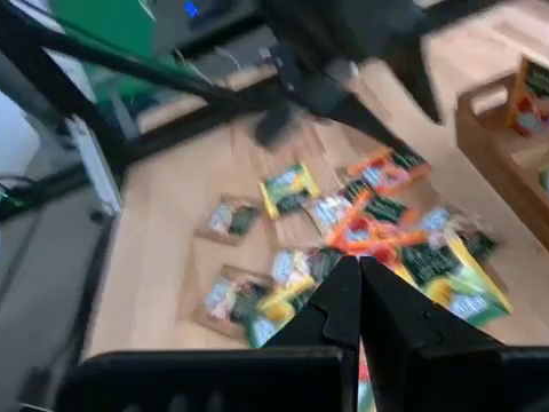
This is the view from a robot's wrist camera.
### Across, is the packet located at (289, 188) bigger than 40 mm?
Yes.

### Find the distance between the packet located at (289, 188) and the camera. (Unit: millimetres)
455 mm.

